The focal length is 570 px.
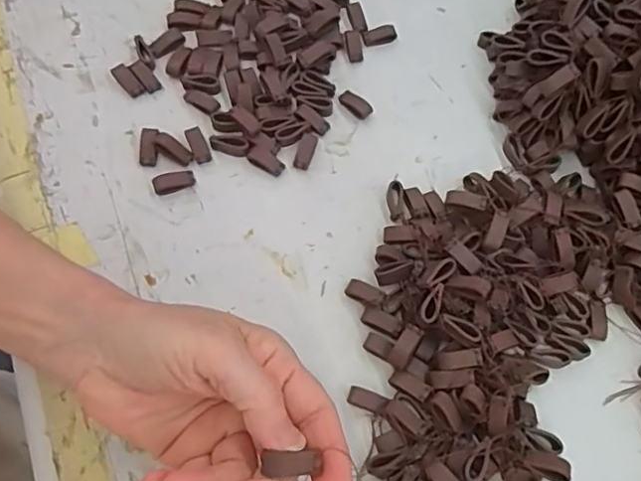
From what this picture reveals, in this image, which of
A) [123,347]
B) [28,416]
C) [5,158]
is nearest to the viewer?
[123,347]

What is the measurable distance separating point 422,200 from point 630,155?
12.8cm

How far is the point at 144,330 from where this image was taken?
9.15 inches

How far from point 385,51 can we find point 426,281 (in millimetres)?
180

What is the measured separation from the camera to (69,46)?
1.260 ft

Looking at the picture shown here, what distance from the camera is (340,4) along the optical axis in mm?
400

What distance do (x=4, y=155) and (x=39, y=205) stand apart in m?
0.041

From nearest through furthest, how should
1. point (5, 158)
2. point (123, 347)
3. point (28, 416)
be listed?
point (123, 347) < point (28, 416) < point (5, 158)

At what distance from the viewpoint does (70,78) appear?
0.376 metres

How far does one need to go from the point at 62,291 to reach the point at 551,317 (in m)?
0.249

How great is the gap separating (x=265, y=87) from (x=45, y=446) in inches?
9.24

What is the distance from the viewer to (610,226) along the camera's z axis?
322 mm

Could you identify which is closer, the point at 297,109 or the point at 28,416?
the point at 28,416

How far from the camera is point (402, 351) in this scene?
29.9 centimetres

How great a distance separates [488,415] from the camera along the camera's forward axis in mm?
284

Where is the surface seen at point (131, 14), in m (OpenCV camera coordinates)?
(-0.126, -0.153, 0.393)

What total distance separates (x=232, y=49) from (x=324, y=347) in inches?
8.20

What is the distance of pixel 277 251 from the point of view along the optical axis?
0.336 metres

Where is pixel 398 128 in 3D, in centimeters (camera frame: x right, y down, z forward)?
(5.2, -7.4, 37.0)

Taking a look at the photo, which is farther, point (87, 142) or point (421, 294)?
point (87, 142)

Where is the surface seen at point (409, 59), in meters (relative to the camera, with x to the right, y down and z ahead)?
(0.063, -0.127, 0.392)

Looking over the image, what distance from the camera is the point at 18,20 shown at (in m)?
0.392
